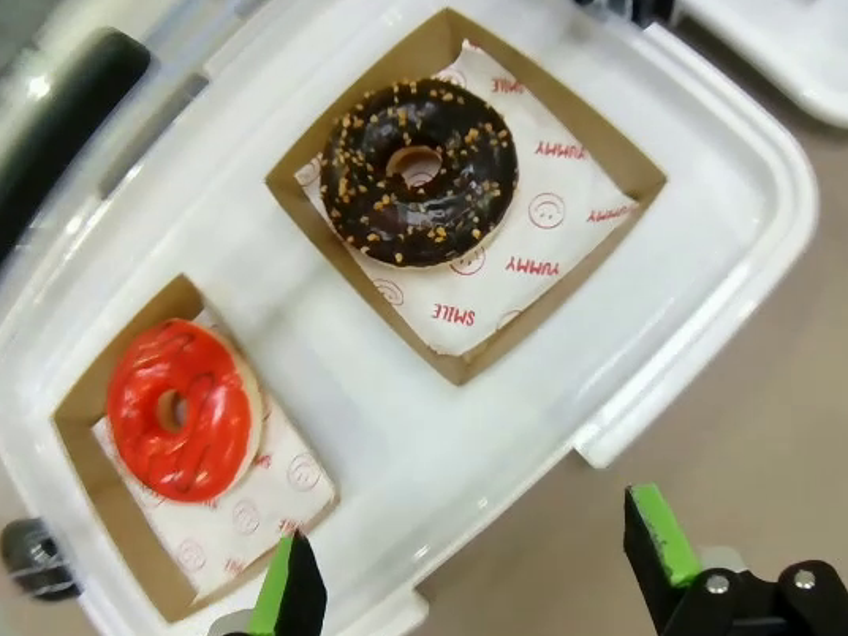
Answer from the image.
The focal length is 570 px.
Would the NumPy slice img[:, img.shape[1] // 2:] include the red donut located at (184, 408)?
no

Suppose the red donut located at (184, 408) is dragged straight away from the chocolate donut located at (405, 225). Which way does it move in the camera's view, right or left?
left

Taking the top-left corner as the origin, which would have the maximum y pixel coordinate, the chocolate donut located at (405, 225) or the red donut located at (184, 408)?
the red donut

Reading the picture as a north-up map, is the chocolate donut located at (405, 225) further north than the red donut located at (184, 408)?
yes

